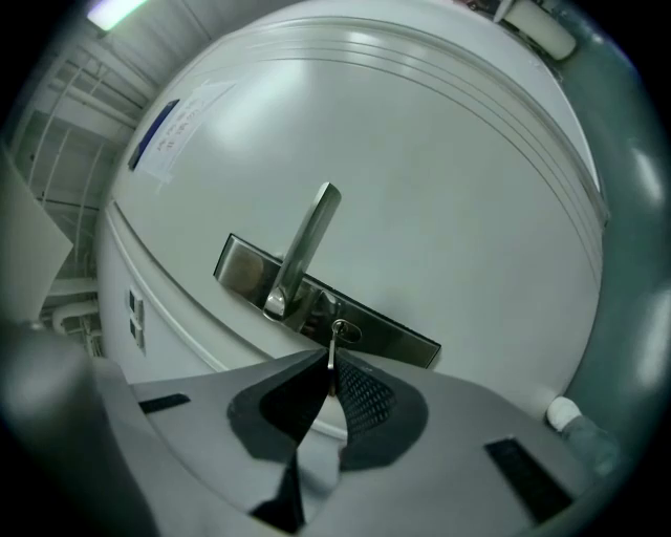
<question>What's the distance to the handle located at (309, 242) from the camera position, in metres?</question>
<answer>0.124m</answer>
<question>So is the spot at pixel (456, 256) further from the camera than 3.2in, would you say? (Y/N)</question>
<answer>Y</answer>
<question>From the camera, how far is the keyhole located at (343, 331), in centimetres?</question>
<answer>18.0cm</answer>
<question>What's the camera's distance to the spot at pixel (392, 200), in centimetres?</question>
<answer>18.3cm</answer>
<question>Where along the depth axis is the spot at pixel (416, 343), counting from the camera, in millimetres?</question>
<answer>175mm</answer>
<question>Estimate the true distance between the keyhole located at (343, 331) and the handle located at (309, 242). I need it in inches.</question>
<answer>4.4in</answer>
